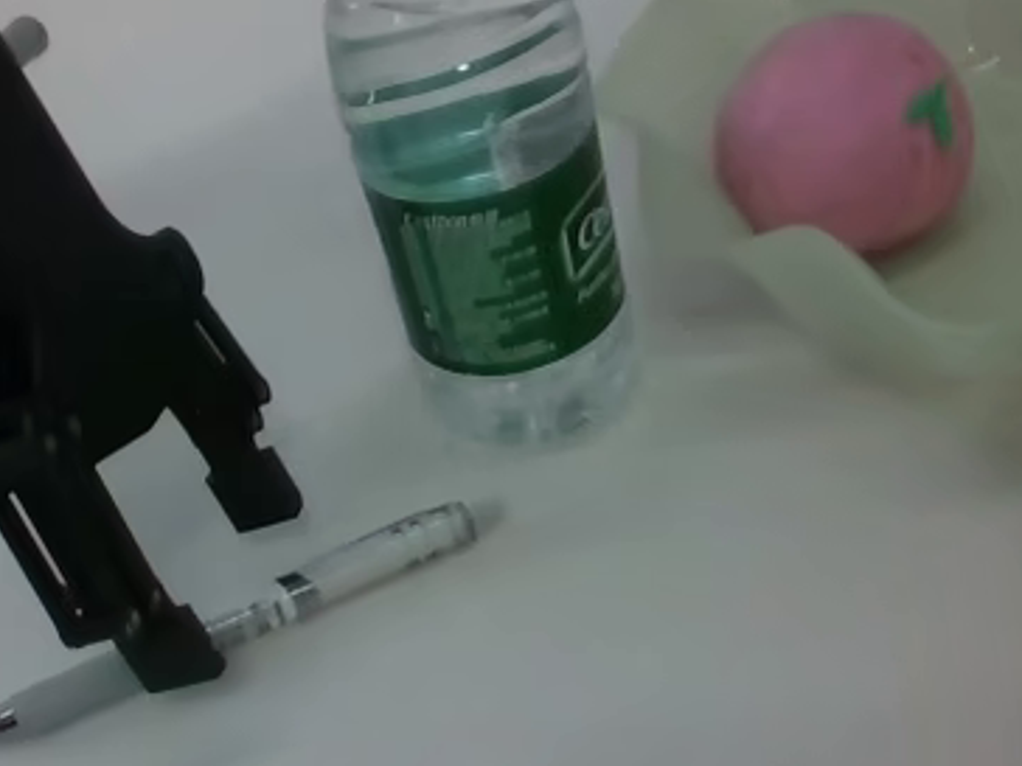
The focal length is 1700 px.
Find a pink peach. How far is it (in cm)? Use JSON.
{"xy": [840, 116], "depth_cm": 43.9}
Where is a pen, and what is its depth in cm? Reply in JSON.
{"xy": [346, 562], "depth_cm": 42.9}
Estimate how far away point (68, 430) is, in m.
0.362
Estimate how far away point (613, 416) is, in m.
0.455
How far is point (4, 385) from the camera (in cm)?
36.4
